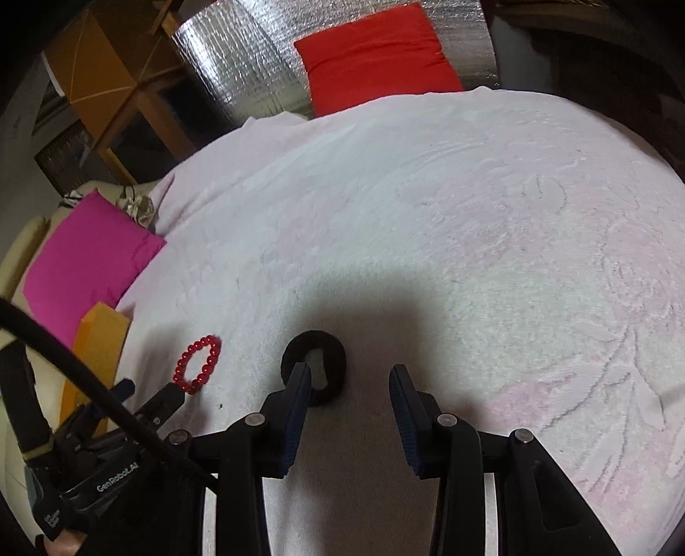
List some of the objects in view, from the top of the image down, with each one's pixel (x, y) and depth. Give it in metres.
red bead bracelet: [213, 342]; 0.215 m
black hair tie: [334, 354]; 0.152 m

